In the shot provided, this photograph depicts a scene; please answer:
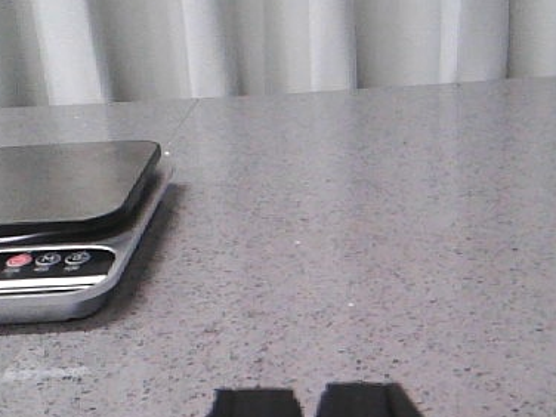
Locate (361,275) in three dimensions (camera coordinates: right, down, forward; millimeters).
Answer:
(43, 35, 373)

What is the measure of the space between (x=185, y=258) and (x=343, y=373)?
0.146 metres

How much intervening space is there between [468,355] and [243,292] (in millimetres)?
118

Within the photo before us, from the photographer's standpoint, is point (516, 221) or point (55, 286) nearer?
point (55, 286)

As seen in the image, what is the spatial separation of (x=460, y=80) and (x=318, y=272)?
0.464 m

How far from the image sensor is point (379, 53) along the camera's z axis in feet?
2.584

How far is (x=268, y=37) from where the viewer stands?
784 mm

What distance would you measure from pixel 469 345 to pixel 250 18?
21.63 inches

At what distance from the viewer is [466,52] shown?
2.517 feet

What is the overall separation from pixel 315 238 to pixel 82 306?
0.143 metres

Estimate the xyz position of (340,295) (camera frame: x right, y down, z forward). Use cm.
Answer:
(3.1, 4.3, 35.6)

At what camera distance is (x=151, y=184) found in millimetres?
460

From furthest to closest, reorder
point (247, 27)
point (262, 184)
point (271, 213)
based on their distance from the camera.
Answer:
point (247, 27) > point (262, 184) > point (271, 213)

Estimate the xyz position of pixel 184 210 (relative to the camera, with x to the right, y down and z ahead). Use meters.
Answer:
(-0.062, 0.002, 0.480)

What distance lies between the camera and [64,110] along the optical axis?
0.783 meters

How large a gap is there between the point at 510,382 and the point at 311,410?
79mm

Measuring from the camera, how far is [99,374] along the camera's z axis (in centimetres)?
30.6

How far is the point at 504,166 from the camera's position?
1.697 feet

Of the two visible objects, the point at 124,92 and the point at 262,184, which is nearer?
the point at 262,184

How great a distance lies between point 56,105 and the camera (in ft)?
2.626

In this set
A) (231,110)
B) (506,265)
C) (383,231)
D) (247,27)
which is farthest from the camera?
(247,27)

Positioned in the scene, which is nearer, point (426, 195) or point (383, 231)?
point (383, 231)

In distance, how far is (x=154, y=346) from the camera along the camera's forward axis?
323 millimetres
